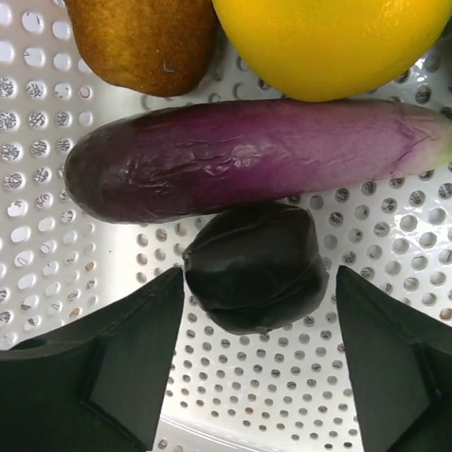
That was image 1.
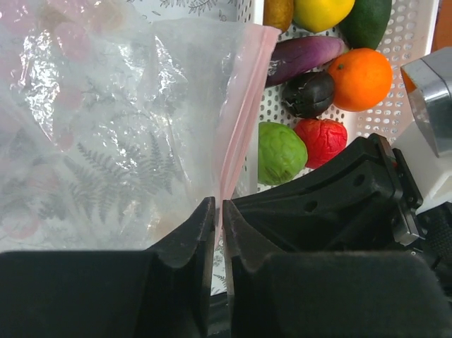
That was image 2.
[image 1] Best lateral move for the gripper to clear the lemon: left.
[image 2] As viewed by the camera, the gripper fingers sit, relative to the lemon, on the left.
